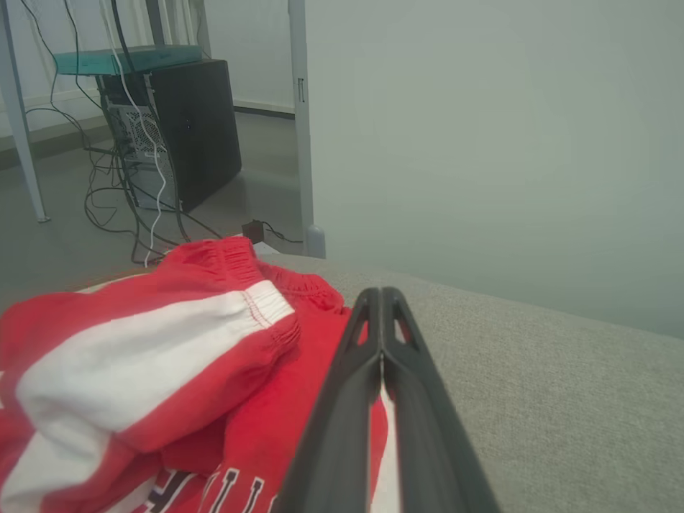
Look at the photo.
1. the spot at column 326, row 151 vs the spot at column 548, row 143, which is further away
The farther one is the spot at column 326, row 151.
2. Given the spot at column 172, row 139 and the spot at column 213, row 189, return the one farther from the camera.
The spot at column 213, row 189 is further away.
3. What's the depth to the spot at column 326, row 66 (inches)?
I'd estimate 22.5 inches.
